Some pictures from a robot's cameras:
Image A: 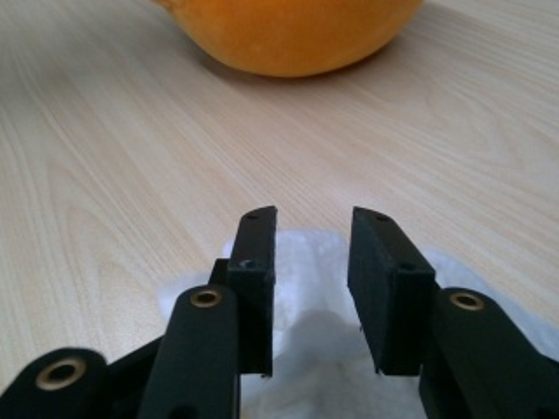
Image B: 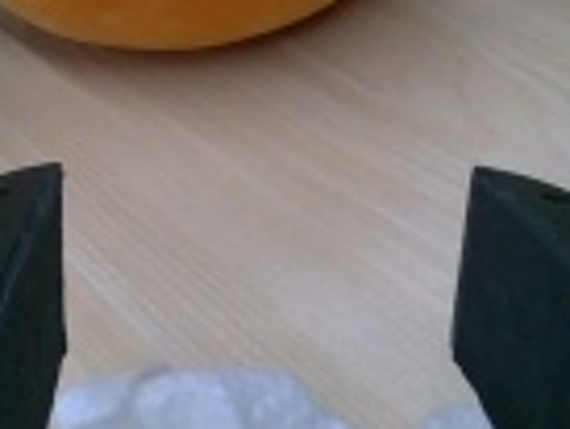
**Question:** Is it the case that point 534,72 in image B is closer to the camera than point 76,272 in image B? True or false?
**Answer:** False.

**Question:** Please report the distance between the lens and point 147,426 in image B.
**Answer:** 16.2 centimetres.

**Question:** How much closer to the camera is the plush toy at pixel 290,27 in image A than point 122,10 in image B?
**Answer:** 4.6 centimetres.

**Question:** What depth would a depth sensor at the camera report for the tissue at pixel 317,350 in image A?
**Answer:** 12.8 centimetres.

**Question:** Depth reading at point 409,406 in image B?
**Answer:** 17.9 centimetres.

